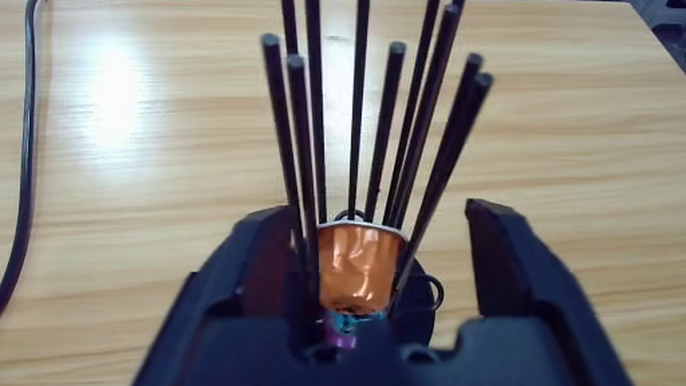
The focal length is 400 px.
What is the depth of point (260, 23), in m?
0.399
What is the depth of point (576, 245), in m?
0.303
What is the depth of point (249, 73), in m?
0.361
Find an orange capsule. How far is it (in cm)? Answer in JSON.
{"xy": [361, 267], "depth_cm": 11.7}
